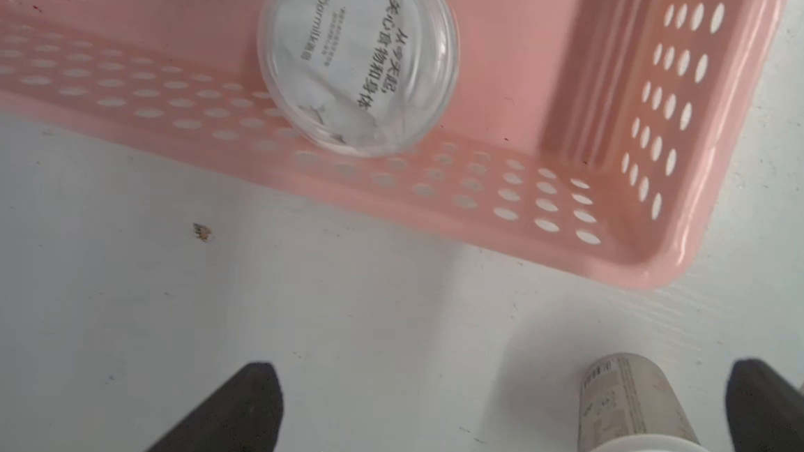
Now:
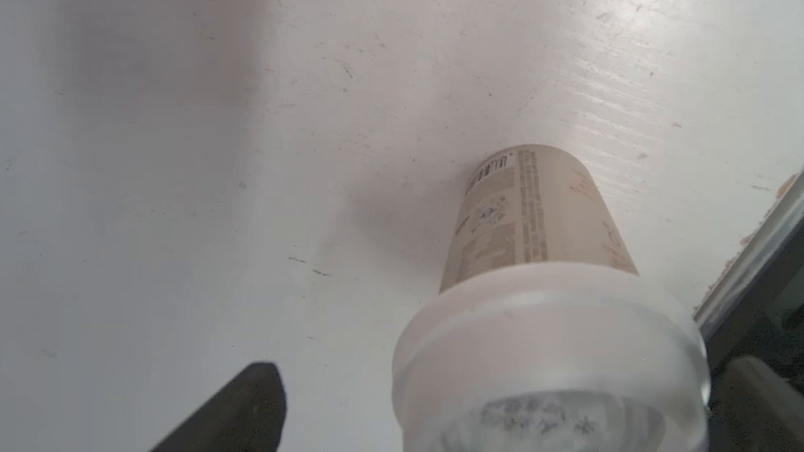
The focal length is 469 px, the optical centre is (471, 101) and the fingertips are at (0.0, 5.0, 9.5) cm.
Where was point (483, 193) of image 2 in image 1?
[599, 388]
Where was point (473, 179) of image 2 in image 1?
[589, 375]
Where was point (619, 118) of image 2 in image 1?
[681, 337]
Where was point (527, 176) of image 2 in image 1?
[626, 377]
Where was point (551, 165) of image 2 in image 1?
[640, 370]
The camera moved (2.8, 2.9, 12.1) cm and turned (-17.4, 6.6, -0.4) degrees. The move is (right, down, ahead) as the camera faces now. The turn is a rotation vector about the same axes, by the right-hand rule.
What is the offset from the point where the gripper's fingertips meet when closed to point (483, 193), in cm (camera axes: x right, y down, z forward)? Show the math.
In image 1: (599, 388)
Lens distortion: small
With the camera's turn undone = (599, 388) rotated by (17.4, -6.6, 0.4) degrees = (529, 215)
Parallax in x = 529 - 483 = 46 px
Pixels from centre = 529 - 471 = 58 px
Depth = (focal length · move right - pixels from centre · move ahead) / parallax = (469 · 2.8 - 58 · 12.1) / 46 = (1313.2 - 701.8) / 46 = 611.4 / 46 = 13.3 cm
Right of the camera ≈ 0.3 cm
Down from the camera ≈ 2.4 cm
Offset = (right, down, depth) - fingertips = (0.3, 2.4, 13.3) - (0.0, 5.0, 9.5) = (0.3, -2.6, 3.8) cm
Between the fingers? no
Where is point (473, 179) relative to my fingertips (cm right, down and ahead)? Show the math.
In image 1: (589, 375)
Lens distortion: small
With the camera's turn undone = (589, 375) rotated by (17.4, -6.6, 0.4) degrees = (521, 205)
Parallax in x = 521 - 473 = 48 px
Pixels from centre = 521 - 471 = 50 px
Depth = (focal length · move right - pixels from centre · move ahead) / parallax = (469 · 2.8 - 50 · 12.1) / 48 = (1313.2 - 605) / 48 = 708.2 / 48 = 14.8 cm
Right of the camera ≈ 0.1 cm
Down from the camera ≈ 2.3 cm
Offset = (right, down, depth) - fingertips = (0.1, 2.3, 14.8) - (0.0, 5.0, 9.5) = (0.1, -2.7, 5.3) cm
Between the fingers? no
